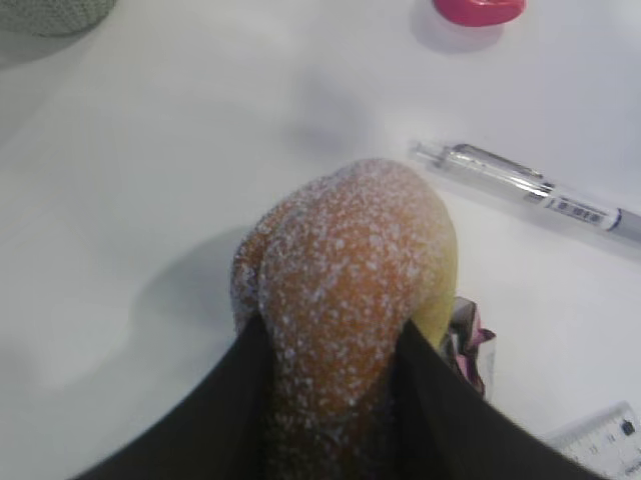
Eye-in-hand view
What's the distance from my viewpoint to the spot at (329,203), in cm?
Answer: 11.2
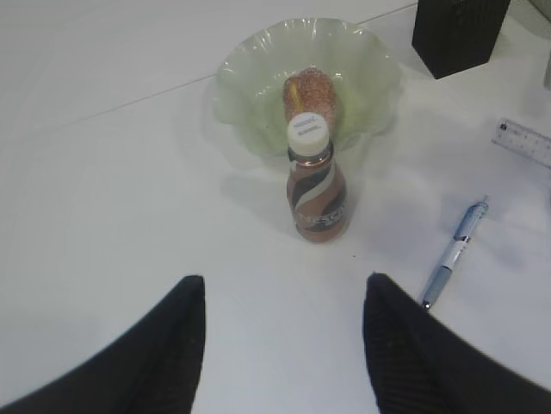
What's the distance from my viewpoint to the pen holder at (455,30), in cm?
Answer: 46.9
